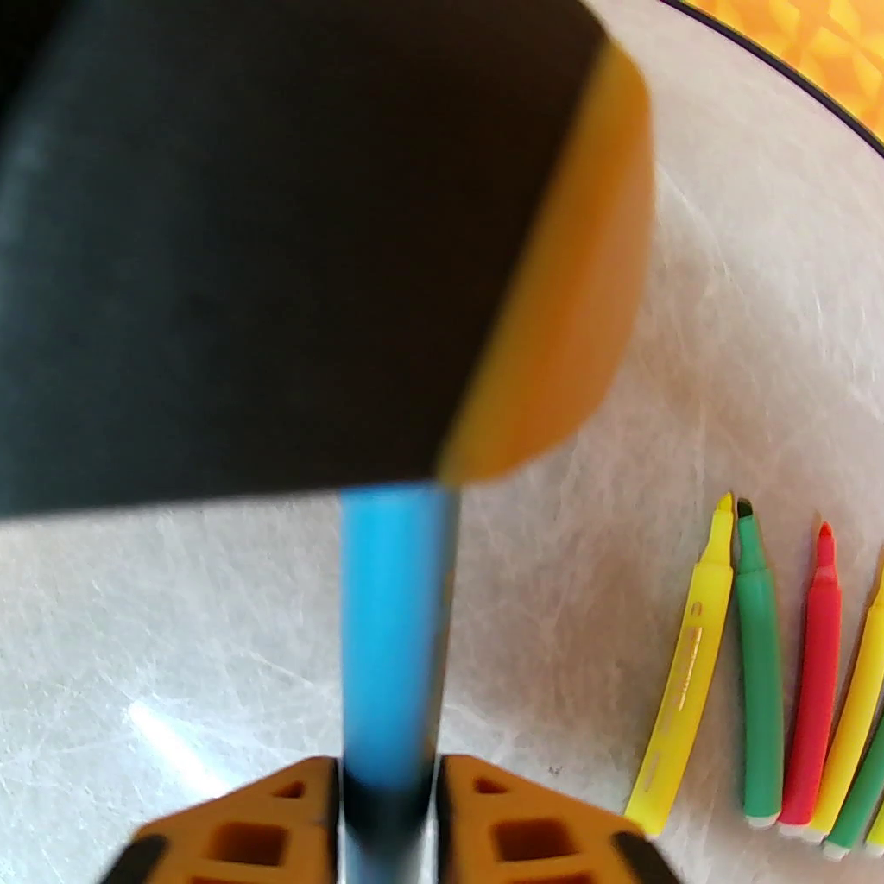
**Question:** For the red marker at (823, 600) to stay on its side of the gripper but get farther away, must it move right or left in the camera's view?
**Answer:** Right.

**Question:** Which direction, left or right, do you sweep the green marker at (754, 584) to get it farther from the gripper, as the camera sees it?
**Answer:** Right.

